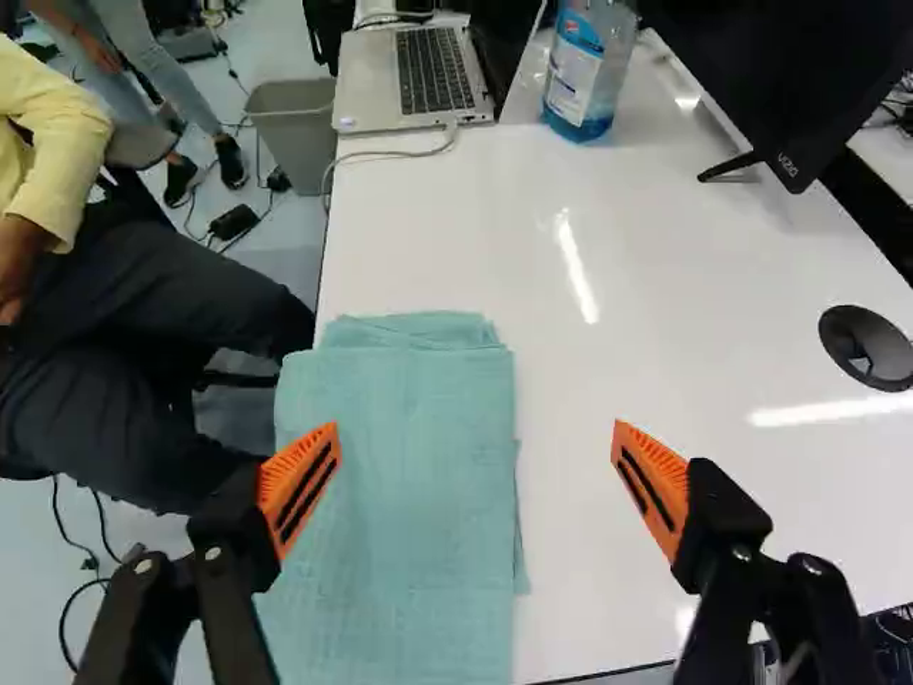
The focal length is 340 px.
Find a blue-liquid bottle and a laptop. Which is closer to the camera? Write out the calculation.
Blue-liquid bottle: pixel (594, 29), depth ≈ 35.2 cm
Laptop: pixel (414, 77), depth ≈ 50.5 cm
Depths: 35.2 < 50.5
Answer: blue-liquid bottle
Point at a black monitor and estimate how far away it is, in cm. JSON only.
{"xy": [796, 70], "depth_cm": 31.4}
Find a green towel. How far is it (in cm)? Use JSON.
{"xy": [391, 592], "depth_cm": 20.4}
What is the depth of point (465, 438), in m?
0.250
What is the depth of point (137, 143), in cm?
57.3
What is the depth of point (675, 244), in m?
0.358
